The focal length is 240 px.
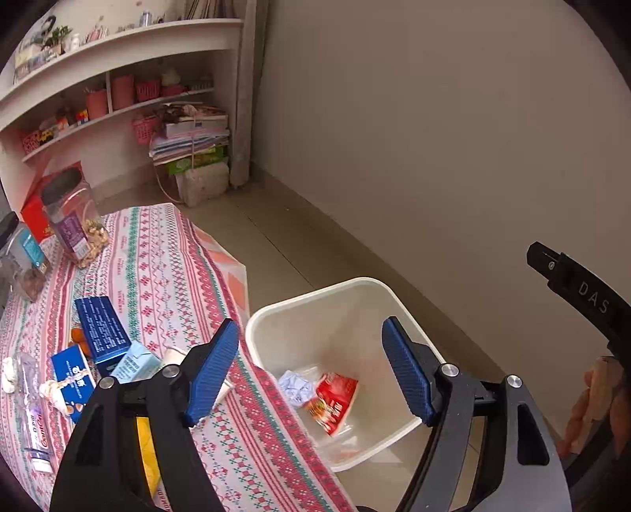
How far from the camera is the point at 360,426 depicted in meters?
0.382

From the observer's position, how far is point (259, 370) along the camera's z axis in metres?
0.236

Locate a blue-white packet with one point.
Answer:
[73,378]

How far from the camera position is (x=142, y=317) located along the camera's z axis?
0.879 feet

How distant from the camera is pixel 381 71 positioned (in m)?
0.428

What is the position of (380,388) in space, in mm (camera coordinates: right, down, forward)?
(135, 248, 408)

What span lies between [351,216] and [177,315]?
553 mm

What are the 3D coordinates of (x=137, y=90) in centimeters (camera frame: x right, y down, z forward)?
(-72.2, -71.0, 62.5)

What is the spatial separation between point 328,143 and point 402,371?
27.43 inches

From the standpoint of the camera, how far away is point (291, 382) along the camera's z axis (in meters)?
0.429

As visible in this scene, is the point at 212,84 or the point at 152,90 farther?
the point at 212,84

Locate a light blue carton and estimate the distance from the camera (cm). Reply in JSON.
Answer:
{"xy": [136, 364], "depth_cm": 17.9}

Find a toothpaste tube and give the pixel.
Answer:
(34, 406)

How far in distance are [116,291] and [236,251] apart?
47.0 centimetres

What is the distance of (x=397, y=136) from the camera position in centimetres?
48.6

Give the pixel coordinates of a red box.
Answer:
(40, 205)

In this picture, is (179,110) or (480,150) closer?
(480,150)

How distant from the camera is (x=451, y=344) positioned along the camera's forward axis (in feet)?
1.808

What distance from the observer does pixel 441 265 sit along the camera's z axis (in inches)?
20.39

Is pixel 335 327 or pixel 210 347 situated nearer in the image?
pixel 210 347

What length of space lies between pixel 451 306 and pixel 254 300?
20.13 inches

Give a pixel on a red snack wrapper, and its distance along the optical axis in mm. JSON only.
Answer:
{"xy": [335, 402], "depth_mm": 410}

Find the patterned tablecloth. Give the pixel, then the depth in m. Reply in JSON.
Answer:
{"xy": [166, 276], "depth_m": 0.323}
